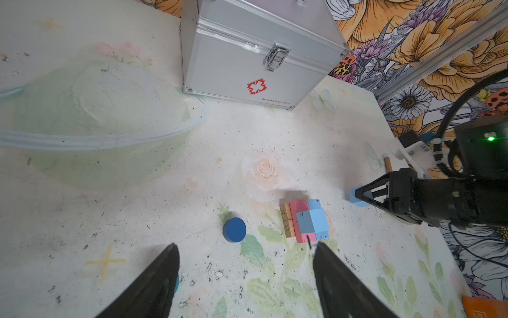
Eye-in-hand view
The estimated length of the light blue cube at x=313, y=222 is 1.6 in.
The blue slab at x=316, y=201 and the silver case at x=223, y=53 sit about 10.6 in from each other.
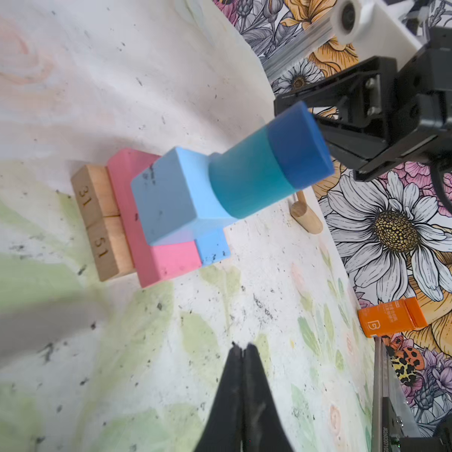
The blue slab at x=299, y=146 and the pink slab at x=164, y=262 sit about 2.9 in from each other.
